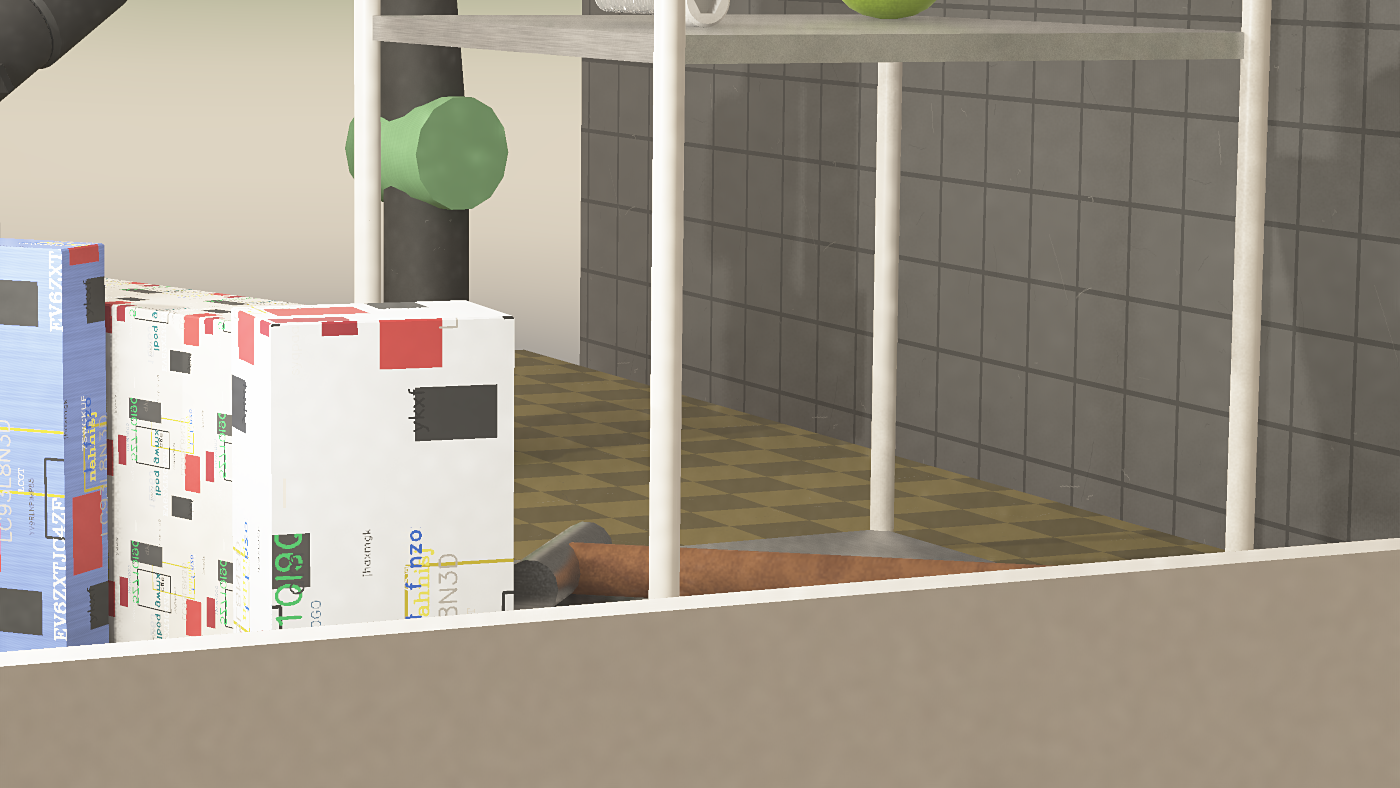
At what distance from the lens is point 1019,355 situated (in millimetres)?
2168

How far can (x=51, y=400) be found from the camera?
4.947 ft

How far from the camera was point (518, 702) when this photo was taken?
1.101m

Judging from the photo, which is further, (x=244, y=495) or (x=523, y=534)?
(x=523, y=534)

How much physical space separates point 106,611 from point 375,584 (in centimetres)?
20.4

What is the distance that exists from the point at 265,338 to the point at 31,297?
177 millimetres

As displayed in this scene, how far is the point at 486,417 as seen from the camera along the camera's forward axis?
1405 millimetres

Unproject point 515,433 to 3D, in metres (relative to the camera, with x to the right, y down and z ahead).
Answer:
(-0.122, 0.026, 2.287)

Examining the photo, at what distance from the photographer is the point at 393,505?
4.578ft

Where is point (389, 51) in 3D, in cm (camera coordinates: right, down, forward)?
(-18.9, -20.8, 210.3)

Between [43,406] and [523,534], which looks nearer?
[43,406]

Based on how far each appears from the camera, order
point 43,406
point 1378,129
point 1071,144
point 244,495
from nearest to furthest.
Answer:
point 244,495 → point 43,406 → point 1378,129 → point 1071,144

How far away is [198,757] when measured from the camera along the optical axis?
1056 millimetres

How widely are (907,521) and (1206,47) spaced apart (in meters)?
0.484

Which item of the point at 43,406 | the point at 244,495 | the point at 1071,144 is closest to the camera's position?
the point at 244,495

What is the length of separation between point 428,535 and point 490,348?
80mm

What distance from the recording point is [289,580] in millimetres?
1383

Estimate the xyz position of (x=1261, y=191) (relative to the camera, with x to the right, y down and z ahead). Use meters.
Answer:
(0.254, -0.092, 1.564)

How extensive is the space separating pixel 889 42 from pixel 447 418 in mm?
252

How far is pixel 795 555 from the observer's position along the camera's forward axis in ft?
5.384

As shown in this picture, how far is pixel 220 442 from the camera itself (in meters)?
1.491

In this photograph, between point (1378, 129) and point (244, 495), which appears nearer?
point (244, 495)

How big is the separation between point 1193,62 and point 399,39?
538mm
